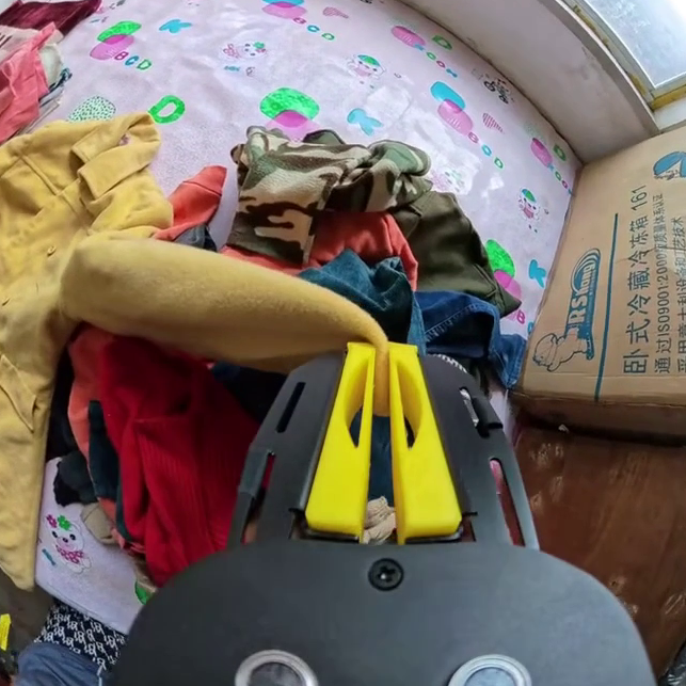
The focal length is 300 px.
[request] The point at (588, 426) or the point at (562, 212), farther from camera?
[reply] point at (562, 212)
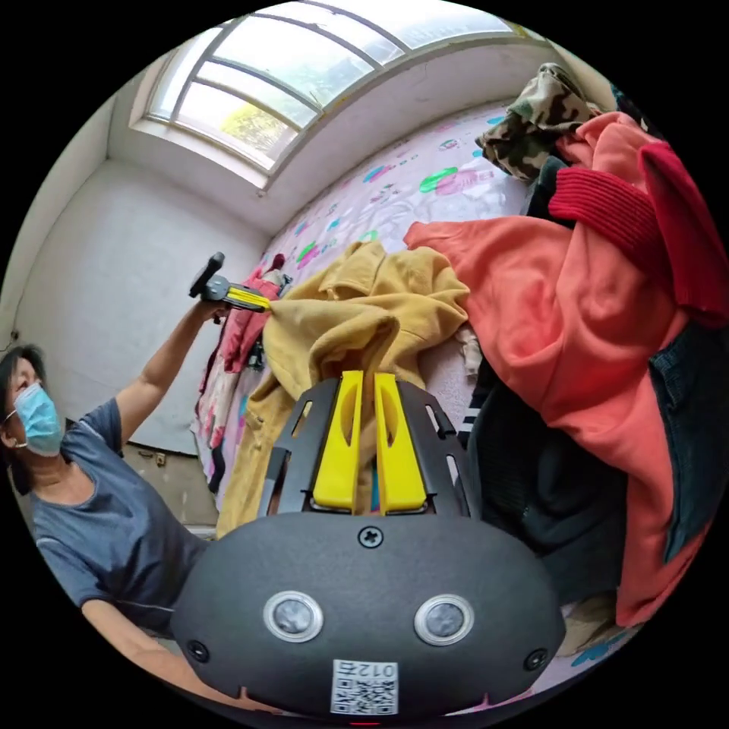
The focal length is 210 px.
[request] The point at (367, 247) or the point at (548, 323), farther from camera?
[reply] point at (367, 247)
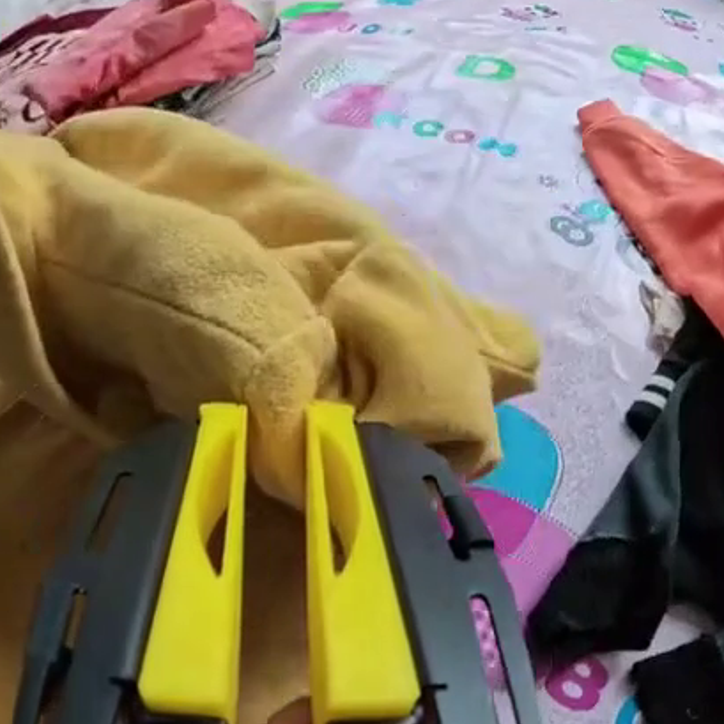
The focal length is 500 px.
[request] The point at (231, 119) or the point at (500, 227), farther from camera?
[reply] point at (231, 119)
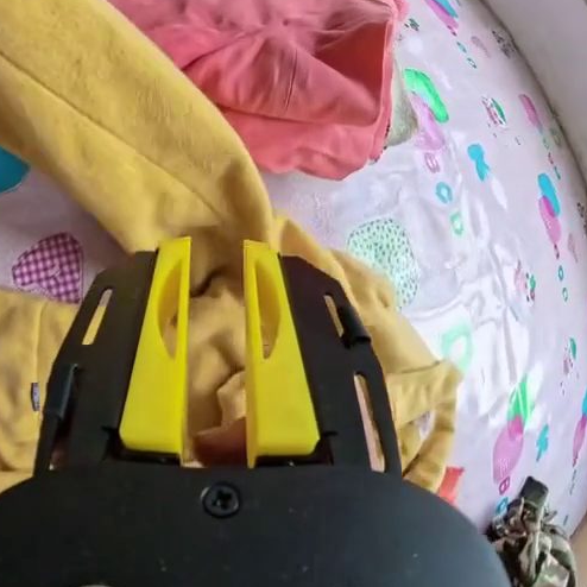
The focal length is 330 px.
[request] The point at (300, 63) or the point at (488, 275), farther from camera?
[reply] point at (488, 275)
